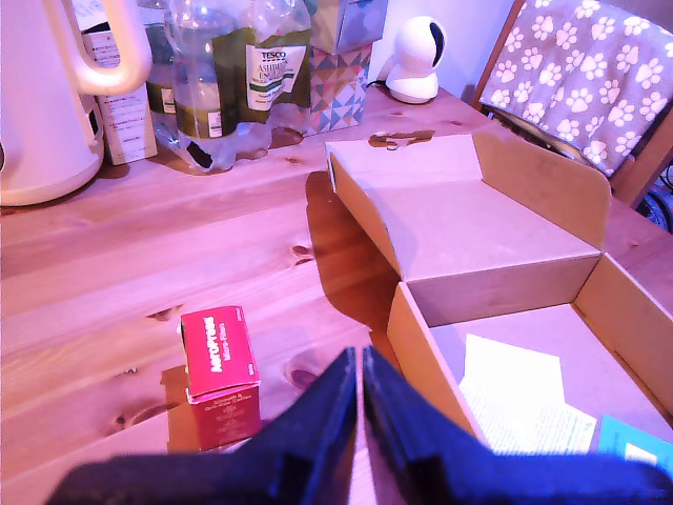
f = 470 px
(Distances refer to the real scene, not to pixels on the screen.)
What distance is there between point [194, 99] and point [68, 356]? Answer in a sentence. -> The straight-line distance between point [194, 99] and point [68, 356] is 26.1 cm.
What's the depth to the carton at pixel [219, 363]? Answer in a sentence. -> Along the camera's viewing axis, the carton at pixel [219, 363] is 29.8 cm out.
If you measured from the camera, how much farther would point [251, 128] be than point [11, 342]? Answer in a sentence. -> Along the optical axis, point [251, 128] lies beyond point [11, 342] by 17.5 cm.
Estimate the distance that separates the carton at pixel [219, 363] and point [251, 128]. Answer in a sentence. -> The Euclidean distance from the carton at pixel [219, 363] to point [251, 128] measures 32.9 cm.
